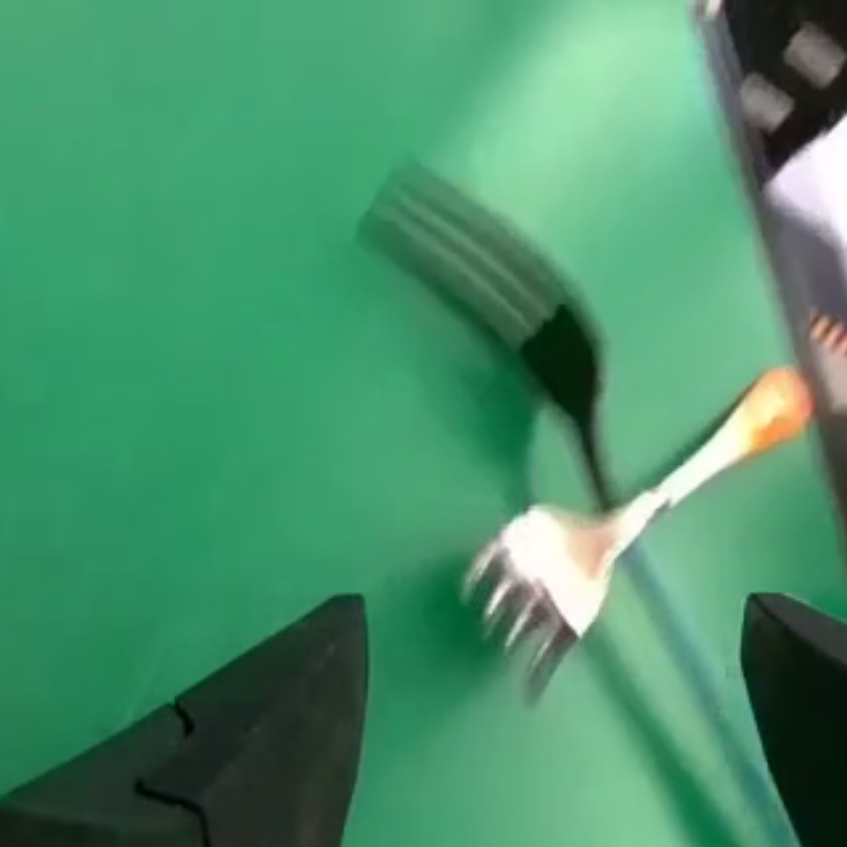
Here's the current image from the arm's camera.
Query: What is the distance that the fingertips are from the fork @ (x=551, y=557)? Reply in plain English.
Result: Looks like 0.052 m.
